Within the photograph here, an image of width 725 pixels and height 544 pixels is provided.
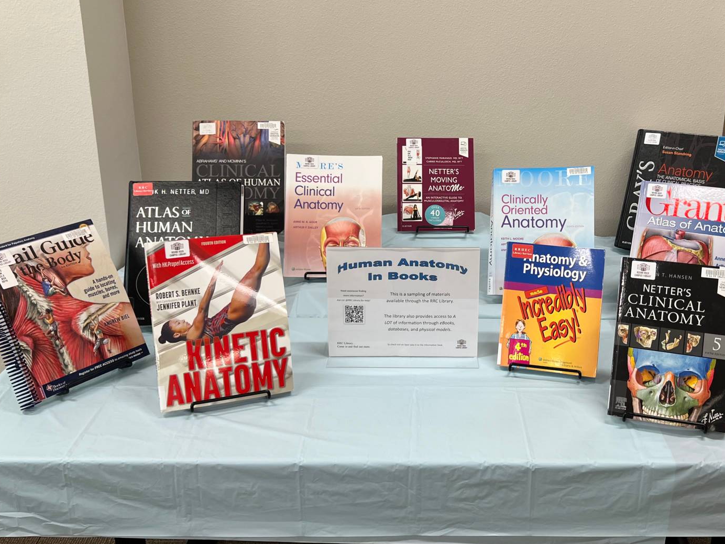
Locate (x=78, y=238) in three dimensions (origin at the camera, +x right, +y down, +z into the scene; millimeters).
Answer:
(-533, -65, 1412)

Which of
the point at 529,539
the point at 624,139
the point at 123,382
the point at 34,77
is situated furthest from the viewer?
the point at 624,139

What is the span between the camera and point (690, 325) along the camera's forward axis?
118 centimetres

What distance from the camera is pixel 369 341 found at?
4.71 ft

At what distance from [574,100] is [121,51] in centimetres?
128

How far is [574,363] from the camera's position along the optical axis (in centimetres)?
135

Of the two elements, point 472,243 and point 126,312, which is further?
point 472,243

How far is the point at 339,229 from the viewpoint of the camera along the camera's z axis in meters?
1.80

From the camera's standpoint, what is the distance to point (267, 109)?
211 centimetres

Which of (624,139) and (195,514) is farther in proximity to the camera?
(624,139)

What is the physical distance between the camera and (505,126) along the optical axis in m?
2.08

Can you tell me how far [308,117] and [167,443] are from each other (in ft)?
3.78

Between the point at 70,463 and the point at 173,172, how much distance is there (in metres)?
1.13

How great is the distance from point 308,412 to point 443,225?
88cm

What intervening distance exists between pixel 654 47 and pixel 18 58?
1643mm

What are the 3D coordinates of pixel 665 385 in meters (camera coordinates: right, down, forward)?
(0.51, 0.19, 1.19)

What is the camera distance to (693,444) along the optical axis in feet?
3.80

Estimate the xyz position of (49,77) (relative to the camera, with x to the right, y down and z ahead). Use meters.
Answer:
(-0.73, -0.46, 1.73)

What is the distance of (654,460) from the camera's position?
3.70ft

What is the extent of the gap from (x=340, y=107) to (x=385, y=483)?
1.23 m

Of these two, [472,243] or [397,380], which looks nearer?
[397,380]

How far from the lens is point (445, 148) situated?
201 cm

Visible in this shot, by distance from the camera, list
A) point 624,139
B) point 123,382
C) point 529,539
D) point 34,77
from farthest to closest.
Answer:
point 624,139, point 34,77, point 123,382, point 529,539
